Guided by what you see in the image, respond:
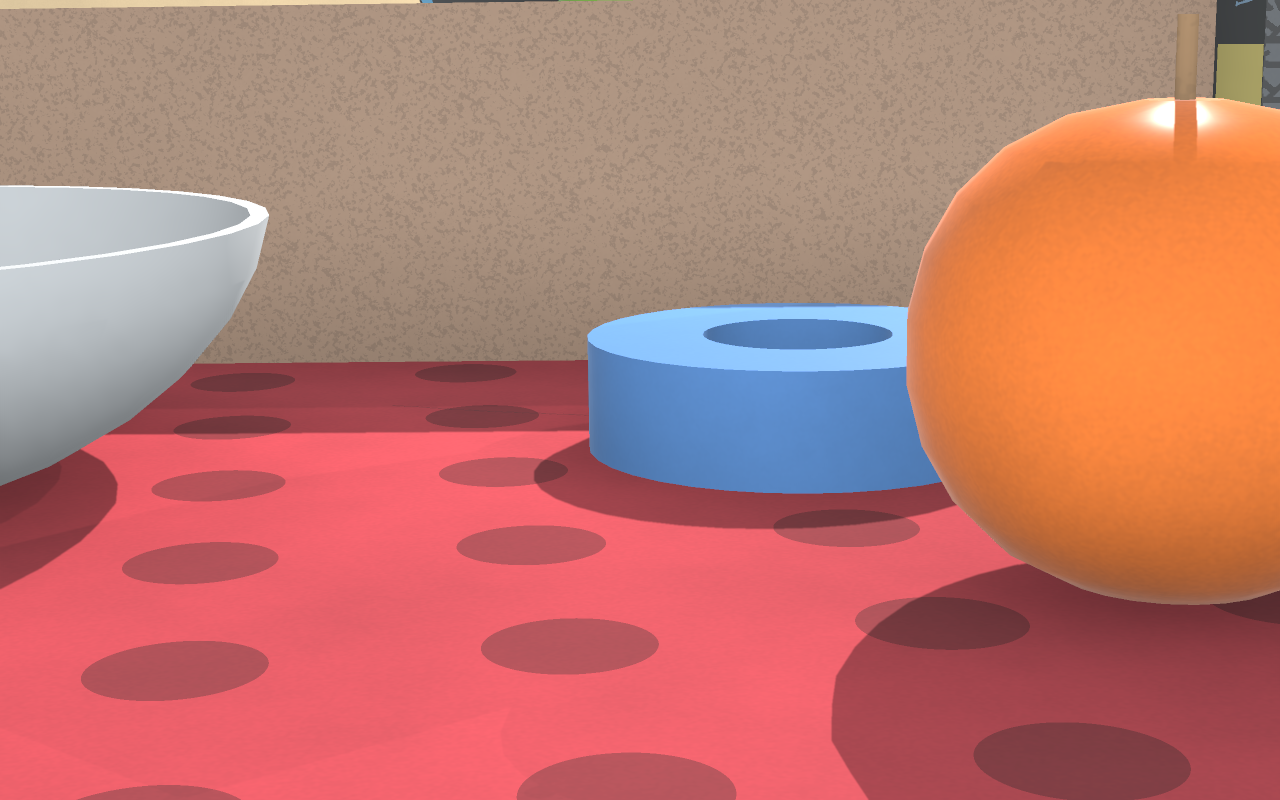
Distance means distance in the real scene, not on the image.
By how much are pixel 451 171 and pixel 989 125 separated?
11.2 cm

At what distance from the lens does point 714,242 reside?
0.41 m

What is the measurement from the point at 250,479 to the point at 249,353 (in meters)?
0.11

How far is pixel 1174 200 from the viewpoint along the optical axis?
21.6cm

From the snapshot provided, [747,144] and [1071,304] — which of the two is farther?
[747,144]

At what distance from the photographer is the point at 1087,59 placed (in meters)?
0.40

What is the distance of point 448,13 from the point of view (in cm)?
40.5

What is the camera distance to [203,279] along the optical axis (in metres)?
0.29

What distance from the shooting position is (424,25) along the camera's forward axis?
0.41 metres

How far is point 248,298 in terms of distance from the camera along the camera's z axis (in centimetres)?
41.8

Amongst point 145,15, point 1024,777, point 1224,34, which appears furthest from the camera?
point 1224,34

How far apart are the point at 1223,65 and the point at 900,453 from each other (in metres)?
0.25

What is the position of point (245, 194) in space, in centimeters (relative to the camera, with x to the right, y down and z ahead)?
(-8.3, -4.3, 41.3)

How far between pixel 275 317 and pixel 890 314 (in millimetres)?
140

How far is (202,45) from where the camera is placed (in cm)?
40.8

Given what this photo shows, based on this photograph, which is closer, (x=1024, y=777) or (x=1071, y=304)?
(x=1024, y=777)

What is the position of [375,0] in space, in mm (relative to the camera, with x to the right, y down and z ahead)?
(-138, -208, 1022)

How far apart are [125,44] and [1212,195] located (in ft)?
0.86

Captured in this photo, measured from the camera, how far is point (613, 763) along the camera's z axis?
19.4 centimetres

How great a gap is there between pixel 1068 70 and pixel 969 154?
26mm

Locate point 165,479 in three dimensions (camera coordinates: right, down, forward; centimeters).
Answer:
(-7.6, 1.3, 31.6)

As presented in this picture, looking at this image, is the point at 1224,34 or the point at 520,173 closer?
the point at 520,173

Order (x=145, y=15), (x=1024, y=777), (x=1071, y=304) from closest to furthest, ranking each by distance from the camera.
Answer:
(x=1024, y=777), (x=1071, y=304), (x=145, y=15)
